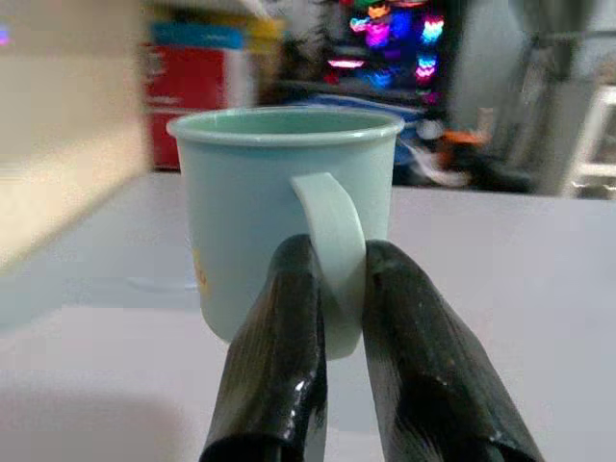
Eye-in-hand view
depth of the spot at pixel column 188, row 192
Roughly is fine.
13 centimeters
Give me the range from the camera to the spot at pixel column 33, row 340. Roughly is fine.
28 centimeters
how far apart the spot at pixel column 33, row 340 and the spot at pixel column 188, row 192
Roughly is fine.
23 centimeters
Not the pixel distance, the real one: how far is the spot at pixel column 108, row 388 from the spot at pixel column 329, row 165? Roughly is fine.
22 centimeters
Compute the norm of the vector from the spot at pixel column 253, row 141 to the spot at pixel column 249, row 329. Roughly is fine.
6 centimeters
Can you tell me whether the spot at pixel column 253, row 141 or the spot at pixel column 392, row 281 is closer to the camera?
The spot at pixel column 392, row 281
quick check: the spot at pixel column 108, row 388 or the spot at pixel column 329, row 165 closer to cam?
The spot at pixel column 329, row 165
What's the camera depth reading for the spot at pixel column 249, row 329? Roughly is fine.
7 centimeters
